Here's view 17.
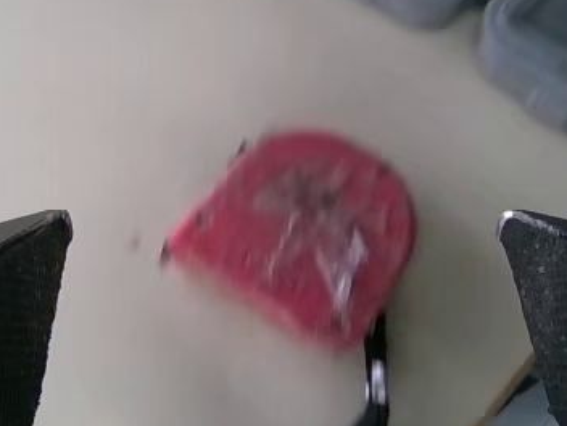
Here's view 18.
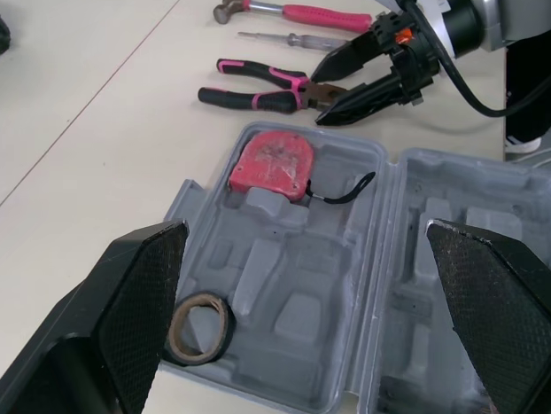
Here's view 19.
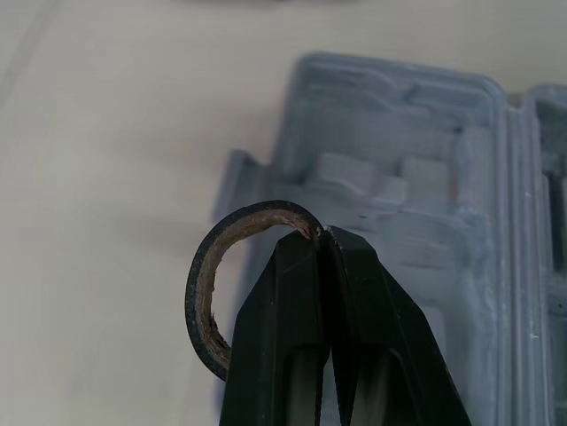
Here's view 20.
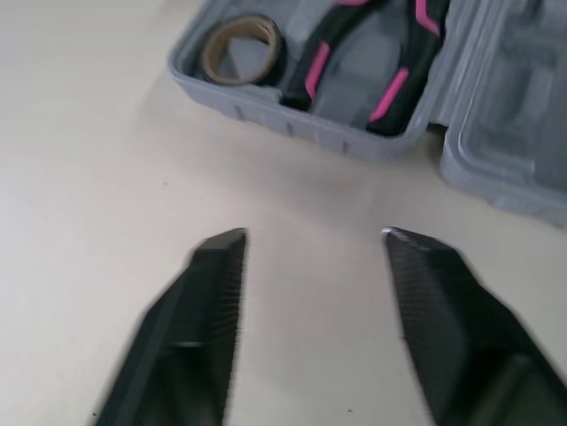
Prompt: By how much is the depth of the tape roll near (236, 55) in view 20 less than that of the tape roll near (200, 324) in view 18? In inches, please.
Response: 1.9 inches

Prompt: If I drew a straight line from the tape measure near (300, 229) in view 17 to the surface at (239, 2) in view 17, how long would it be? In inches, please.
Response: 3.8 inches

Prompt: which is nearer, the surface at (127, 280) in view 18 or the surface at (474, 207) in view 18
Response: the surface at (127, 280) in view 18

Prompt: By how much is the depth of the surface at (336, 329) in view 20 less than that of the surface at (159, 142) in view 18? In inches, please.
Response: 7.7 inches

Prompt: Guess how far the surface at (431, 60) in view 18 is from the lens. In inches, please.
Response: 9.9 inches

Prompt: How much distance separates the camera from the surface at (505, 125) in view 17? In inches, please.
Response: 8.2 inches

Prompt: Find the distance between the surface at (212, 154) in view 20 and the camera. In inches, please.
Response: 6.3 inches

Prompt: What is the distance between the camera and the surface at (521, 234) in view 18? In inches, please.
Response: 9.0 inches

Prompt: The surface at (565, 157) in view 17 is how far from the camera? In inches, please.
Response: 8.0 inches

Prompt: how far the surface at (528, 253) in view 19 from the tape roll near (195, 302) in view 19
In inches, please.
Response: 6.2 inches

